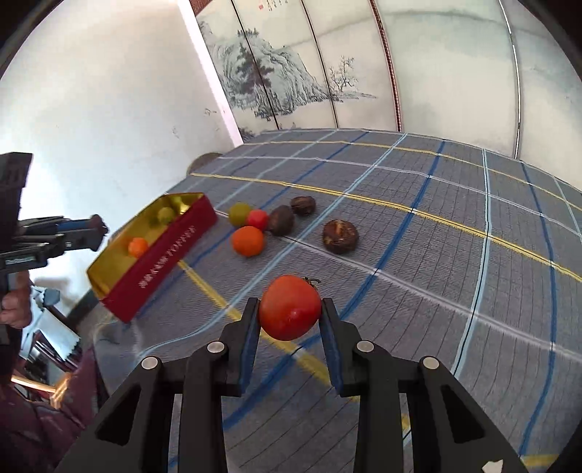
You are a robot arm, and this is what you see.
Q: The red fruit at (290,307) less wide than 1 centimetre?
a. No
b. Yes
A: a
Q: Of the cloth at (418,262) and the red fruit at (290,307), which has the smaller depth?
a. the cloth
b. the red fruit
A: b
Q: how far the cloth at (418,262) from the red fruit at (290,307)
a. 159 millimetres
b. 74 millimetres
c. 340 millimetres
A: a
